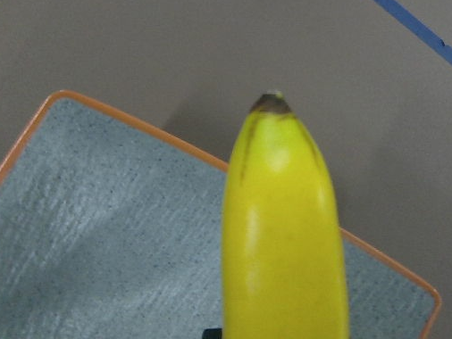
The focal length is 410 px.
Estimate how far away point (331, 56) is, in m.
0.273
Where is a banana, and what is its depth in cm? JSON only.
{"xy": [284, 285], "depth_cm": 12.0}
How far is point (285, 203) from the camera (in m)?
0.126
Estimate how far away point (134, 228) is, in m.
0.198
